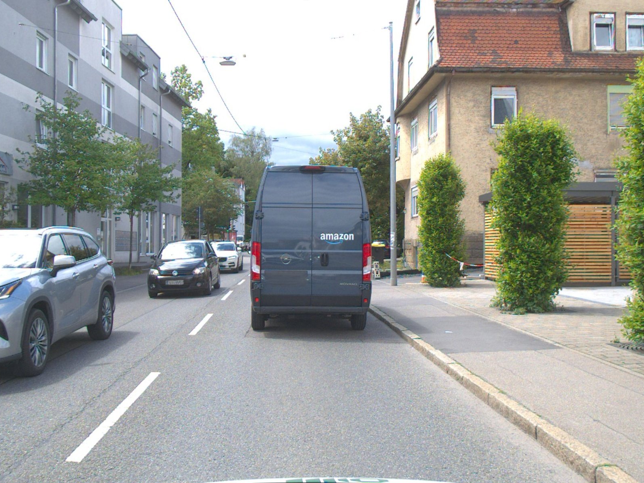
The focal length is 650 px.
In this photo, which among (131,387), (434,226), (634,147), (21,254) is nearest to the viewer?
(131,387)

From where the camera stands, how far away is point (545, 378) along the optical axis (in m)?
6.89

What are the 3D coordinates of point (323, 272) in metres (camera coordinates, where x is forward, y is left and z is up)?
(10.47, -0.02, -0.47)

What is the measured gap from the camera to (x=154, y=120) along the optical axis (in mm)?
40354

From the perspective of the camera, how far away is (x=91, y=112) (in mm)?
29829

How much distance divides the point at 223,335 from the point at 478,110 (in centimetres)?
1931

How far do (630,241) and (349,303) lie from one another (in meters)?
4.16

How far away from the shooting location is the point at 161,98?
41.3m

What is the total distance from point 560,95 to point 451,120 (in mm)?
4668

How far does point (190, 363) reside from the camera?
324 inches

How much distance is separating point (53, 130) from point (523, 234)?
1721cm

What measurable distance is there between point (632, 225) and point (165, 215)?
37.4 metres

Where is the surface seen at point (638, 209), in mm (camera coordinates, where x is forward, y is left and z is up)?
(8067, -3874, 368)

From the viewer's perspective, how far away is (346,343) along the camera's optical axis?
10.2 metres

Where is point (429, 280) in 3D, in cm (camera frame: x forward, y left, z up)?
(1980, -325, -114)

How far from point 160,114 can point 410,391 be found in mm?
37341

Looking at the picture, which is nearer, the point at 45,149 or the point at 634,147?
the point at 634,147

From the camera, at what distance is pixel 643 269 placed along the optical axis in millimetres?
8088

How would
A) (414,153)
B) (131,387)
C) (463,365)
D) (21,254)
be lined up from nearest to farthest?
(131,387), (463,365), (21,254), (414,153)

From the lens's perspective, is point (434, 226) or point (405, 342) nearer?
point (405, 342)

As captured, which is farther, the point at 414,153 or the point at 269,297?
the point at 414,153

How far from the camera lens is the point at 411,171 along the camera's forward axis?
3359cm

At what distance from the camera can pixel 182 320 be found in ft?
41.8
